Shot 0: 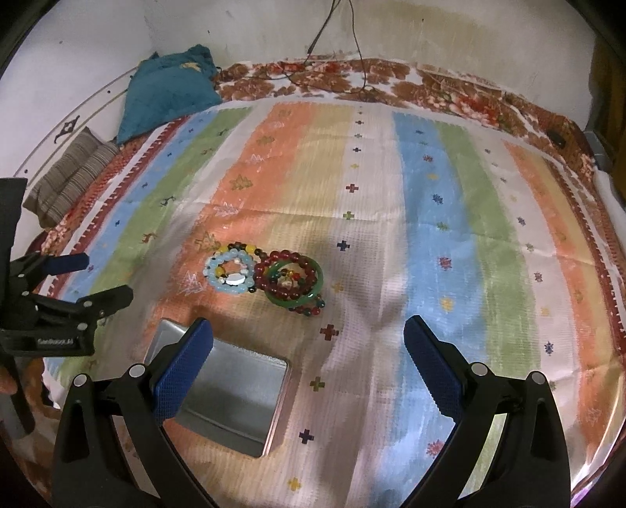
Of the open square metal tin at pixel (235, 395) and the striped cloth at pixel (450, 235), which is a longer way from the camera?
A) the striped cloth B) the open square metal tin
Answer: A
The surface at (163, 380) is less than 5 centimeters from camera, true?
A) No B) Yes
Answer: A
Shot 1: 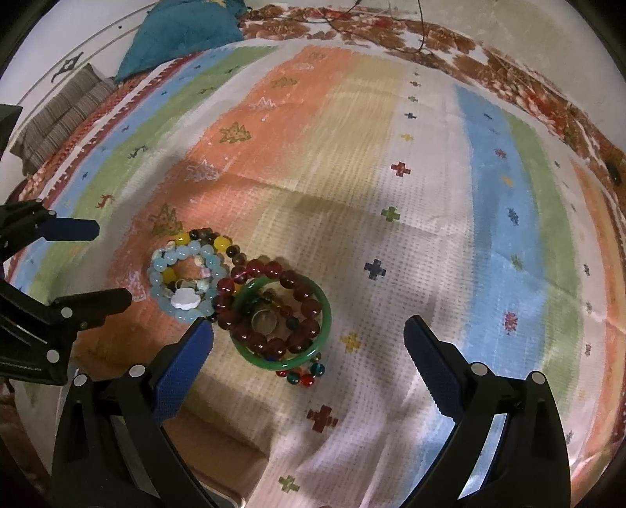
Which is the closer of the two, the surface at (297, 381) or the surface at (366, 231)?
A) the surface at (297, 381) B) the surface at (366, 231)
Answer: A
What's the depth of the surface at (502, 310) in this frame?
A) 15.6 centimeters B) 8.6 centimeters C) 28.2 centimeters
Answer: A
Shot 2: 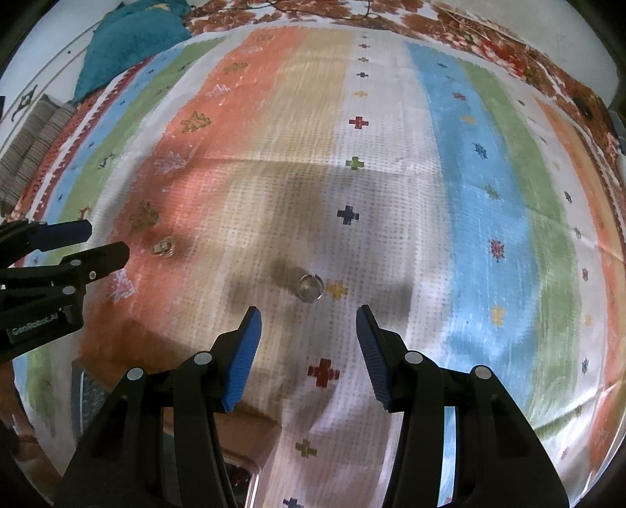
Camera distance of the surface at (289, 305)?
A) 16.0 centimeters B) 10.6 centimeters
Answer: A
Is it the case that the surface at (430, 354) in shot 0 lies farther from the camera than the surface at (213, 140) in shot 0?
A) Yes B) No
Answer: B
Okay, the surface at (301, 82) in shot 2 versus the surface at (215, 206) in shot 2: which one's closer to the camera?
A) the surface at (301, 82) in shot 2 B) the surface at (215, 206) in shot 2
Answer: B
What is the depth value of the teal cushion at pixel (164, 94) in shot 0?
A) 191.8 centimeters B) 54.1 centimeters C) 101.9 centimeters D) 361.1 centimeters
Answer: B
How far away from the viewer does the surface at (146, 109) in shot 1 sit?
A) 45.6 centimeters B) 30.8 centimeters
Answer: B
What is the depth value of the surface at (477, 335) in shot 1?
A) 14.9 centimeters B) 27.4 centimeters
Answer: A
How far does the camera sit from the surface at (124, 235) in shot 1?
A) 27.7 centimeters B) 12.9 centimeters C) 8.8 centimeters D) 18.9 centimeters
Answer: D
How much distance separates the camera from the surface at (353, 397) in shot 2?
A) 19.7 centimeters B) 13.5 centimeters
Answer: B
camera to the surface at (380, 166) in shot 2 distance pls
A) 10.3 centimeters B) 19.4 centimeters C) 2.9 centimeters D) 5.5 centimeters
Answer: B
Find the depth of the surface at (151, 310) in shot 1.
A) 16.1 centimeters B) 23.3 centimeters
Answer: A
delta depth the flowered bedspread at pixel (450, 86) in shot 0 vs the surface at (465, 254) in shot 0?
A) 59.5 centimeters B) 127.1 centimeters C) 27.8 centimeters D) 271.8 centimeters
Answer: C
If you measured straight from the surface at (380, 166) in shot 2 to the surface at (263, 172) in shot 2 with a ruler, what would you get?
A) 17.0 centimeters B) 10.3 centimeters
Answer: B
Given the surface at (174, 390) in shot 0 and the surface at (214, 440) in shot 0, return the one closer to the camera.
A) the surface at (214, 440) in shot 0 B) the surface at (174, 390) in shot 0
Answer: B
